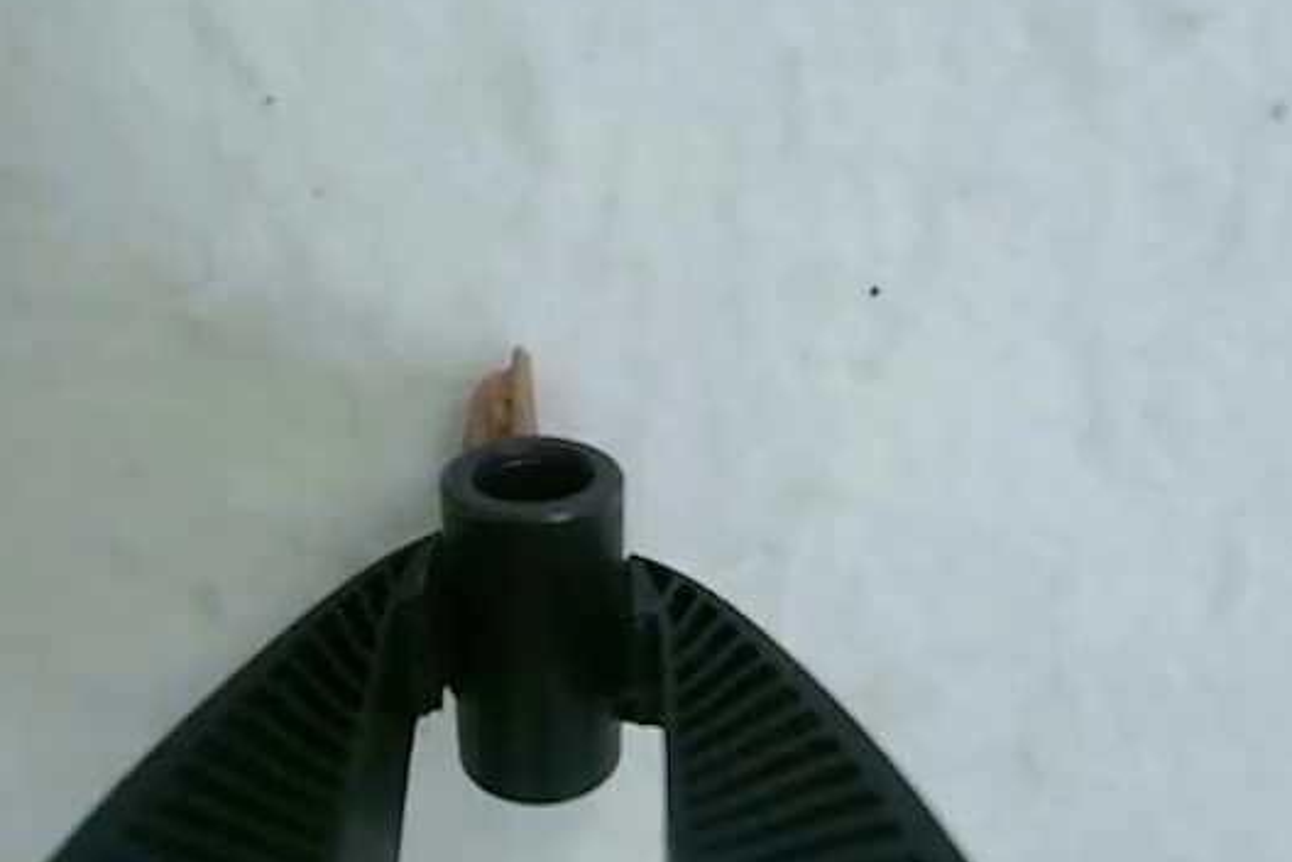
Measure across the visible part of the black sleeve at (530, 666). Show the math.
Physical size ≈ 4.0 cm
Endpoints: (530, 437), (530, 802)
Size in the image = 802 − 437 = 365 px
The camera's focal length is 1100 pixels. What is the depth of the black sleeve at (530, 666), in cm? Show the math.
Distance = focal length × physical size ÷ size in the image = 1100 × 4.0 ÷ 365 = 12.1 cm
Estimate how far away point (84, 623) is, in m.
0.132
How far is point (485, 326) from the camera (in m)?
0.131
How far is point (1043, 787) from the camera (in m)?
0.148
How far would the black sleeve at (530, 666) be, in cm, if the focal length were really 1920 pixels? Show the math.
Distance = focal length × physical size ÷ size in the image = 1920 × 4.0 ÷ 365 = 21.0 cm
